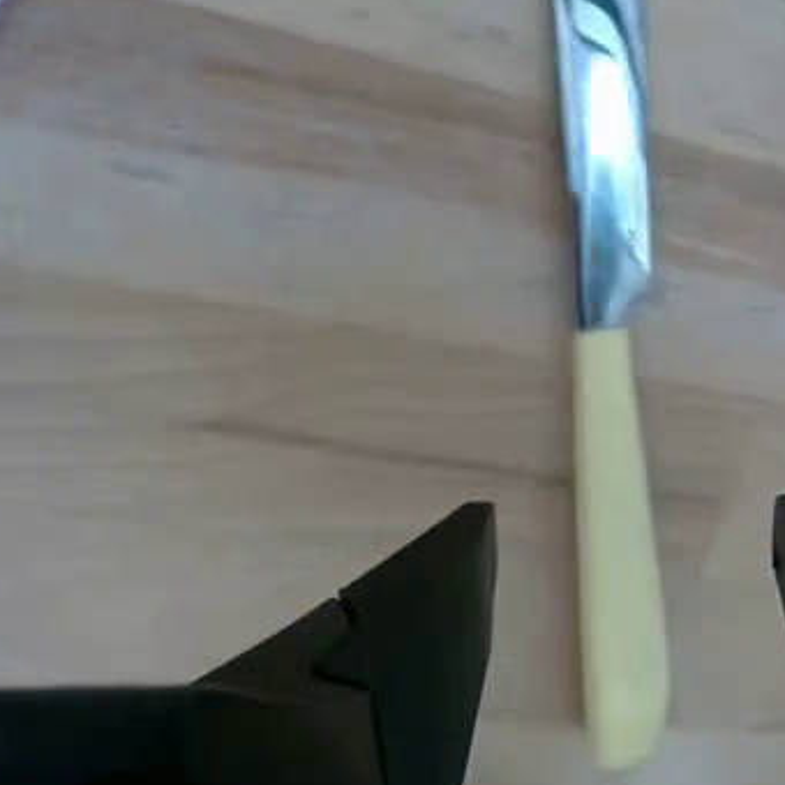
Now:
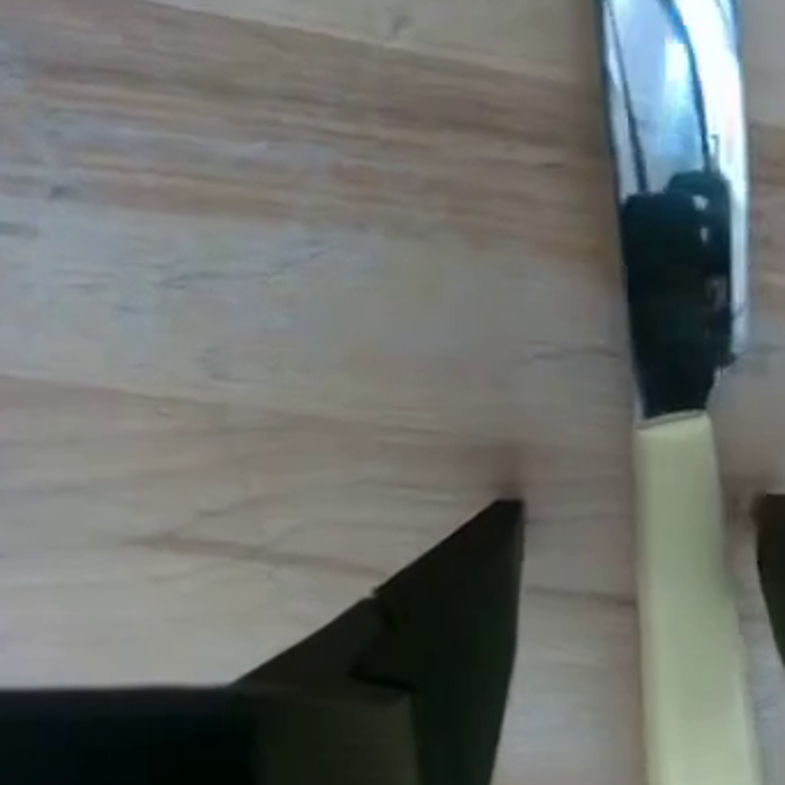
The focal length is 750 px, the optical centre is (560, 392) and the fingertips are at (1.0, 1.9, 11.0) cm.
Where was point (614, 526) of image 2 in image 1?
[552, 417]
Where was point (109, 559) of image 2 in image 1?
[170, 439]
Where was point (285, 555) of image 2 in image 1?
[311, 432]
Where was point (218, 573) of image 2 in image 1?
[256, 452]
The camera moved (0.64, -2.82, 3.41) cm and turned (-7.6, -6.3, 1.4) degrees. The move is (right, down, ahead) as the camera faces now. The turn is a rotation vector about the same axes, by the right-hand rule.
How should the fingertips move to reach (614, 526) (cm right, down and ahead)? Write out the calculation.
Match in image 1: (552, 417)
Lens distortion: small
Without the rotation = (552, 417) rotated by (7.6, 6.3, -1.4) degrees = (634, 316)
Disparity in y = 316 - 526 = -210 px
Pixels from centre = 316 - 392 = -76 px
Depth = (focal length * move down - pixels from centre * move ahead) / disparity = (750 * (-2.82) - (-76) * 3.41) / (-210) = (-2115 - (-259.16)) / (-210) = -1855.84 / (-210) = 8.8 cm
Right of the camera = (x - centre x) * depth / focal length = (614 - 560) * 8.8 / 750 = 0.6 cm
Down from the camera = (y - centre y) * depth / focal length = (526 - 392) * 8.8 / 750 = 1.6 cm
Offset = (right, down, depth) - fingertips = (0.6, 1.6, 8.8) - (1.0, 1.9, 11.0) = (-0.4, -0.3, -2.2) cm
Is that point where the fingertips would close? maybe
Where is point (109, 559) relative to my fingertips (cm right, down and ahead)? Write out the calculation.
Match in image 1: (170, 439)
Lens distortion: small
Without the rotation = (170, 439) rotated by (7.6, 6.3, -1.4) degrees = (270, 348)
Disparity in y = 348 - 559 = -211 px
Pixels from centre = 348 - 392 = -44 px
Depth = (focal length * move down - pixels from centre * move ahead) / disparity = (750 * (-2.82) - (-44) * 3.41) / (-211) = (-2115 - (-150.04)) / (-211) = -1964.96 / (-211) = 9.3 cm
Right of the camera = (x - centre x) * depth / focal length = (109 - 560) * 9.3 / 750 = -5.6 cm
Down from the camera = (y - centre y) * depth / focal length = (559 - 392) * 9.3 / 750 = 2.1 cm
Offset = (right, down, depth) - fingertips = (-5.6, 2.1, 9.3) - (1.0, 1.9, 11.0) = (-6.6, 0.2, -1.7) cm
Is that point where the fingertips would close? no
